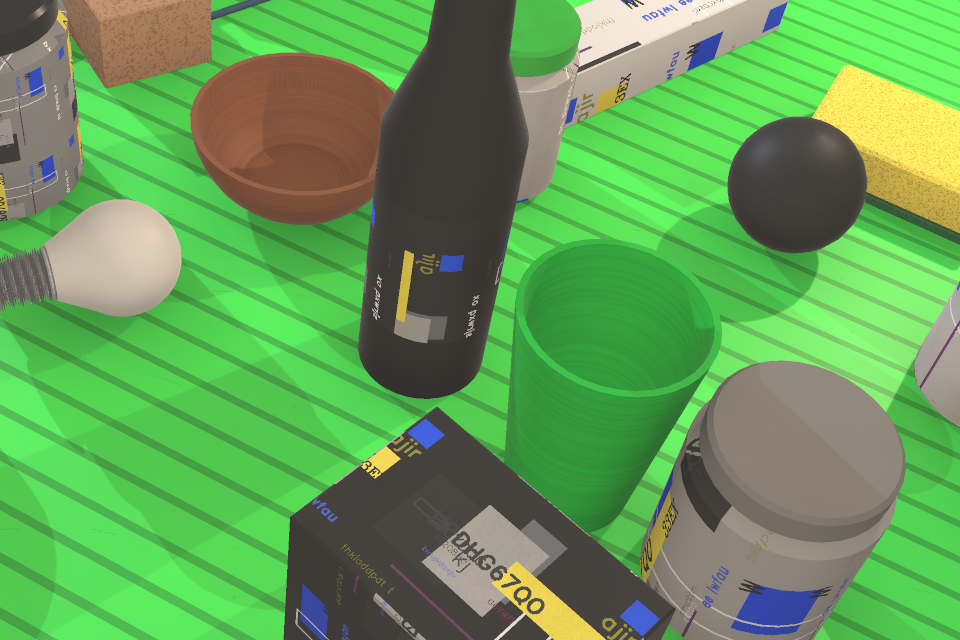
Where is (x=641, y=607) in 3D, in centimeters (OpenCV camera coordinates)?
(4.6, 8.1, 38.3)

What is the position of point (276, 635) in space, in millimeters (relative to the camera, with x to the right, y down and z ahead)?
(-81, 126, 538)

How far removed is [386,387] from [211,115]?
17.6 centimetres

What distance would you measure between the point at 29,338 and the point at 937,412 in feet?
1.43

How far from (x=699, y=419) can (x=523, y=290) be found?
85mm

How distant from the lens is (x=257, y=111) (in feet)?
2.34

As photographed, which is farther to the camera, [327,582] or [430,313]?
[430,313]

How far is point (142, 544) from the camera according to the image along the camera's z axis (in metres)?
0.56

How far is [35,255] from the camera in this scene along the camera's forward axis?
605 millimetres

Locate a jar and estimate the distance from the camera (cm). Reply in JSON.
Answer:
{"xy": [772, 504], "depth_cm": 48.3}

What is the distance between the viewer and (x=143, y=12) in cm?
71.5

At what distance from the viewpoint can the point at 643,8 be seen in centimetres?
78.7

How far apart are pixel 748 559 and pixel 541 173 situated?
0.27 meters

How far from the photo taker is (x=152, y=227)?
0.61 meters

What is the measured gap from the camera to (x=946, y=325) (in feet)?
2.10

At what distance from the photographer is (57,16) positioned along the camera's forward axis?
2.030 ft

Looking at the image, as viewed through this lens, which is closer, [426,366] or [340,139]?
[426,366]

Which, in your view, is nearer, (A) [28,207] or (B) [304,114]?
(A) [28,207]

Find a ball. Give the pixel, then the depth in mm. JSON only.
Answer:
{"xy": [797, 184], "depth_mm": 673}
